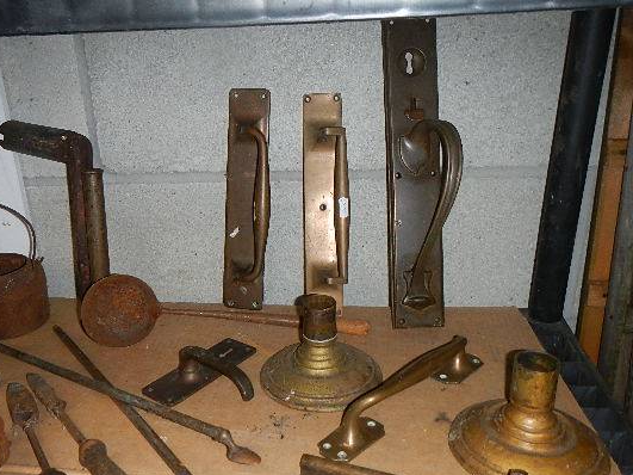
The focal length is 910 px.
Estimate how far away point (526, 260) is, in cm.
129.5
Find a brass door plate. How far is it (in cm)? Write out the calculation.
Position in the image: (403, 180)
Edge pixels: (408, 20), (415, 326)
Size in the image = sqrt((415 - 408)^2 + (326 - 20)^2) = 306 px
Actual size ≈ 40.4 cm
Distance from the camera = focal length * actual size / size in the image = 910 * 40.4 / 306 = 120.1 cm
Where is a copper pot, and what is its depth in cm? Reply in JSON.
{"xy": [6, 284], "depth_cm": 121.9}
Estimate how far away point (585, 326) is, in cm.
133.8
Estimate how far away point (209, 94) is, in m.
1.244
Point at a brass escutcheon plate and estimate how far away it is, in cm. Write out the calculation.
Position in the image: (242, 196)
Edge pixels: (240, 306), (249, 88)
Size in the image = sqrt((249 - 240)^2 + (306 - 88)^2) = 218 px
Actual size ≈ 30.1 cm
Distance from the camera = focal length * actual size / size in the image = 910 * 30.1 / 218 = 125.6 cm
